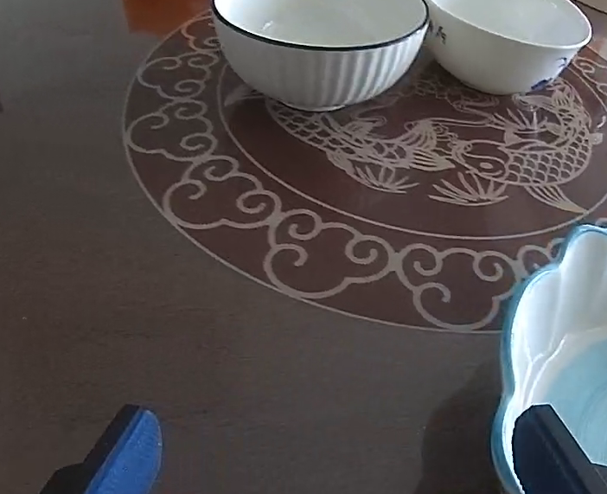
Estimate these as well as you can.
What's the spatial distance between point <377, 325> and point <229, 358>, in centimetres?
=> 6 centimetres
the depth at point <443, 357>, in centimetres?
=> 20 centimetres
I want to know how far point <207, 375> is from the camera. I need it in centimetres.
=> 19 centimetres
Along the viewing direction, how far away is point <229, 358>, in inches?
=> 8 inches
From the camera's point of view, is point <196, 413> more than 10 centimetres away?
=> yes
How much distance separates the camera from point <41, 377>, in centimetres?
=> 19 centimetres
